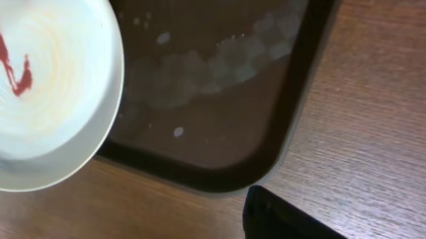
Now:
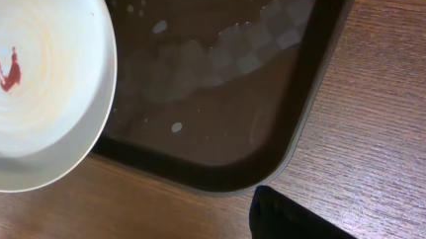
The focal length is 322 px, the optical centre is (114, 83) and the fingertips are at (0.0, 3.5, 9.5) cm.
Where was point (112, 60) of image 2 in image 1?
[119, 69]
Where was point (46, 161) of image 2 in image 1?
[53, 162]
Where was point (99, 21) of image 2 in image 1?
[108, 32]
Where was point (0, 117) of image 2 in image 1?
[11, 120]
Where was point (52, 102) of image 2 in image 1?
[61, 107]
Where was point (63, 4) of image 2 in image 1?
[74, 16]
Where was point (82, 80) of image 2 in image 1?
[90, 87]
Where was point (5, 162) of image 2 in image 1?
[14, 164]
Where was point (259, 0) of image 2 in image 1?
[253, 15]
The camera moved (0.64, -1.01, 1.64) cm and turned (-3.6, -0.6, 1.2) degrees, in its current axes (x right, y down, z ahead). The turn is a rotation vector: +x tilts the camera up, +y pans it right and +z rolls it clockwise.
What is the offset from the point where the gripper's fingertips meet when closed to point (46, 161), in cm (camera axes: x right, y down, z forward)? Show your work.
Match in image 1: (53, 162)
Lens distortion: small
Without the rotation = (53, 162) rotated by (3.6, 0.6, -1.2) degrees = (59, 142)
Disparity in y = 142 − 161 = -19 px
Pixels from centre = 142 − 83 = 59 px
Depth = (focal length × move down − pixels from centre × move ahead) / disparity = (322 × (-1.01) − 59 × 1.64) / (-19) = (-325.22 − 96.76) / (-19) = -421.98 / (-19) = 22.2 cm
Right of the camera = (x − centre x) × depth / focal length = (46 − 114) × 22.2 / 322 = -4.7 cm
Down from the camera = (y − centre y) × depth / focal length = (161 − 83) × 22.2 / 322 = 5.4 cm
From the fingertips = (right, down, depth) − fingertips = (-4.7, 5.4, 22.2) − (0.0, 3.5, 9.5) = (-4.7, 1.9, 12.7) cm
Between the fingers? no
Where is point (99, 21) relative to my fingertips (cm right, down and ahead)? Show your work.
Match in image 1: (108, 32)
Lens distortion: small, but the shift is too small to rely on once the turn is undone
Depth by eye ≈ 20.6 cm
Right of the camera = (x − centre x) × depth / focal length = (99 − 114) × 20.6 / 322 = -1.0 cm
Down from the camera = (y − centre y) × depth / focal length = (21 − 83) × 20.6 / 322 = -4.0 cm
From the fingertips = (right, down, depth) − fingertips = (-1.0, -4.0, 20.6) − (0.0, 3.5, 9.5) = (-1.0, -7.5, 11.1) cm
Between the fingers? no
